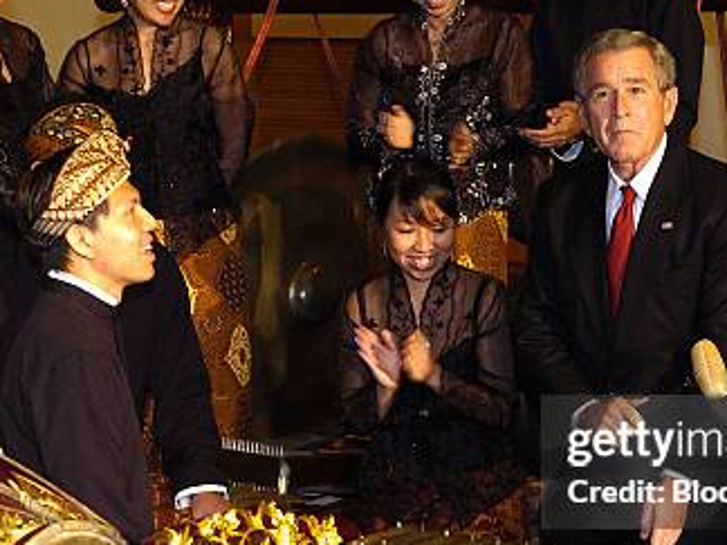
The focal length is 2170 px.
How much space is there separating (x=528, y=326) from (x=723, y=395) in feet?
1.32

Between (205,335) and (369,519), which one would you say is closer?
(369,519)

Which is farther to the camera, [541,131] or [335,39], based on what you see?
[335,39]

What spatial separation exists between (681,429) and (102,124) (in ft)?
3.54

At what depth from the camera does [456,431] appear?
3.99m

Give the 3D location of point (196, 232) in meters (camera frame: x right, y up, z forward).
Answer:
(-0.37, 0.09, 4.76)

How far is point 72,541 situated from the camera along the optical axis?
257 cm

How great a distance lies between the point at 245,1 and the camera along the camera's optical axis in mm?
5326

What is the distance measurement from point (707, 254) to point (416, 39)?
3.66 feet

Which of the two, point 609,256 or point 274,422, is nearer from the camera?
point 609,256

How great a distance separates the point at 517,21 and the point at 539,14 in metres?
0.14

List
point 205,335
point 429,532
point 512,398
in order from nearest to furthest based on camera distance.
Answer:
point 429,532, point 512,398, point 205,335

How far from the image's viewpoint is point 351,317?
4.12m

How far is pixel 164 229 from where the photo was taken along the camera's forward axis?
4.70 metres

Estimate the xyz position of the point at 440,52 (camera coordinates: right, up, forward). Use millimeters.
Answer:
(163, 462, 4568)

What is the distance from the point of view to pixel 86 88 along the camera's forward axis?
15.3 ft

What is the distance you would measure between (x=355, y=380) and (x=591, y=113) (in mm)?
763

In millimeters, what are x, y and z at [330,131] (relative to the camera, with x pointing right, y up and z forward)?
(-105, 459, 7064)

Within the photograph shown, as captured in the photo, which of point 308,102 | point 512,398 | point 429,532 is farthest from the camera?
point 308,102

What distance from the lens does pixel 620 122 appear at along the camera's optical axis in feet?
11.8

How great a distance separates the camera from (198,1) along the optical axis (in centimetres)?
538

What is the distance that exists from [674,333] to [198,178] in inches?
54.2

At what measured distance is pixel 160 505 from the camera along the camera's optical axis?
4291mm
